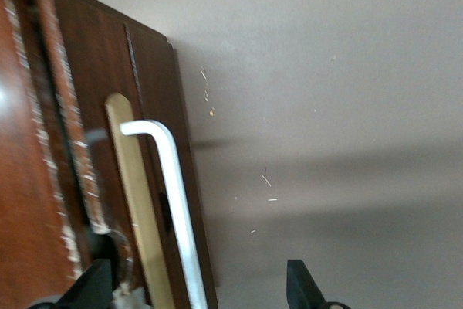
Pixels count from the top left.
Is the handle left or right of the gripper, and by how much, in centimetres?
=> 0.5 cm to the left.
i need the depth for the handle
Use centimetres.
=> About 21.6 cm.
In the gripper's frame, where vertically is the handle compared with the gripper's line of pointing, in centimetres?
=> 4.8 cm down.
